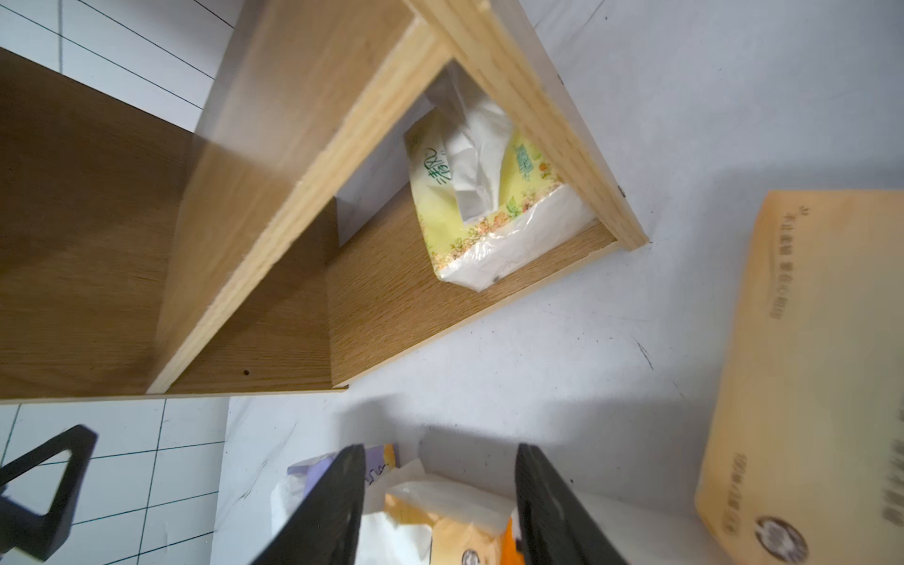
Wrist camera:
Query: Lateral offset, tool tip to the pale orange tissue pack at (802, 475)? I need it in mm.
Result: right: 107 millimeters
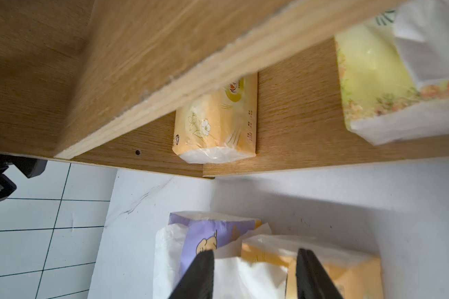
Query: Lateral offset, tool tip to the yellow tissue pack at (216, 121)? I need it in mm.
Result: left: 39 millimeters
